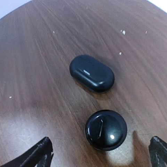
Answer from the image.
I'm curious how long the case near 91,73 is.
6.4 cm
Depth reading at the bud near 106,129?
12.1 cm
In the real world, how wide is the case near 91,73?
3.8 cm
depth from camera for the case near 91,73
14.8 cm
